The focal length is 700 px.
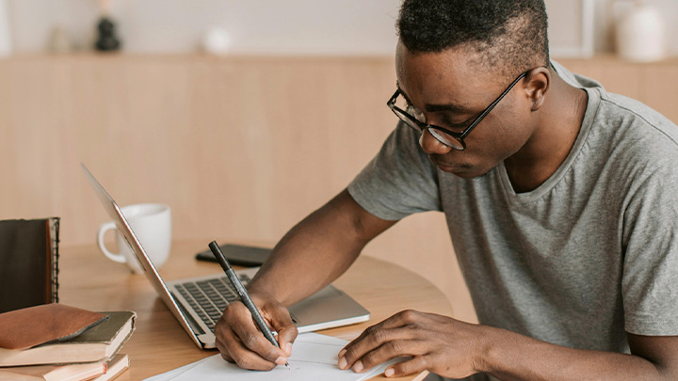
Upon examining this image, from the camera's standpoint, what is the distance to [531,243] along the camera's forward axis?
1218 millimetres

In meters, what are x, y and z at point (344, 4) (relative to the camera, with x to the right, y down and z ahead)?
(0.02, -0.71, 2.67)

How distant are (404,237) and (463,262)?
121 cm

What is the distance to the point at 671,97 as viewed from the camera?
2283mm

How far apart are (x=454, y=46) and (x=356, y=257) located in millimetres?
505

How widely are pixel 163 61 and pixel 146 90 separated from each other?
121mm

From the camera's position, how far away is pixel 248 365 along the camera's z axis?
37.3 inches

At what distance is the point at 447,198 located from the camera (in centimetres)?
138

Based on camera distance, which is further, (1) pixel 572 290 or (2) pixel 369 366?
(1) pixel 572 290

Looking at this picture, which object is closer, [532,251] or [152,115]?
[532,251]

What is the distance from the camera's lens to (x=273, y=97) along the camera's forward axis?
2551mm

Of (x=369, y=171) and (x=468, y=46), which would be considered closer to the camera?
(x=468, y=46)

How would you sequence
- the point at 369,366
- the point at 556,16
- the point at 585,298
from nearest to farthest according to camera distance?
the point at 369,366 < the point at 585,298 < the point at 556,16

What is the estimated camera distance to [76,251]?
1574 mm

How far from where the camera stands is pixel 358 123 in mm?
2559

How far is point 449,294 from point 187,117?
45.9 inches

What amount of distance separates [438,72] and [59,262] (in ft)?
3.09

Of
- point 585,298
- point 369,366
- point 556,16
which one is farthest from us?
point 556,16

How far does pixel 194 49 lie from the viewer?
274 cm

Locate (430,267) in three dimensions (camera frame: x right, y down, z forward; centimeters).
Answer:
(34, 29, 264)

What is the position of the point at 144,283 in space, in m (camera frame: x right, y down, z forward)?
(-0.38, 0.18, 1.36)

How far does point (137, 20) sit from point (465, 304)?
167 cm

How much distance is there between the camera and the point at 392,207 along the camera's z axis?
1.36m
